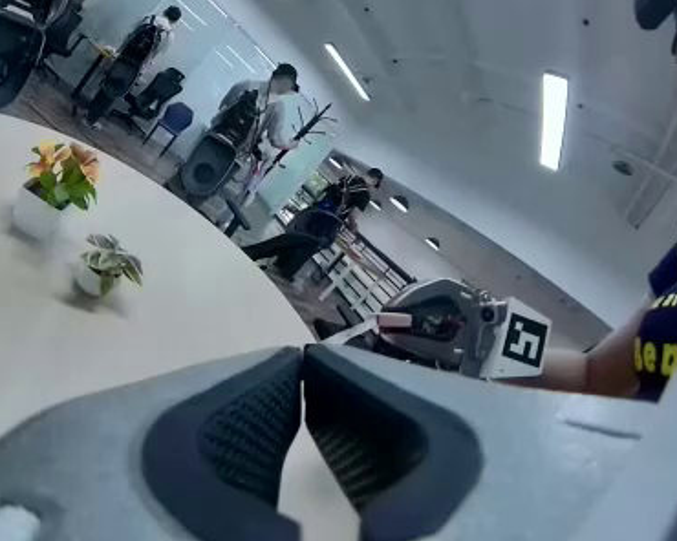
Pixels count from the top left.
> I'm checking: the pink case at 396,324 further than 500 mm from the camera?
No.
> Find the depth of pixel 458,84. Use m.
3.451
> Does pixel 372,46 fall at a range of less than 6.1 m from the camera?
Yes.
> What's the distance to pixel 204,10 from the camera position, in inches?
103.4
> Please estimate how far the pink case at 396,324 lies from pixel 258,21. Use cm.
509.1
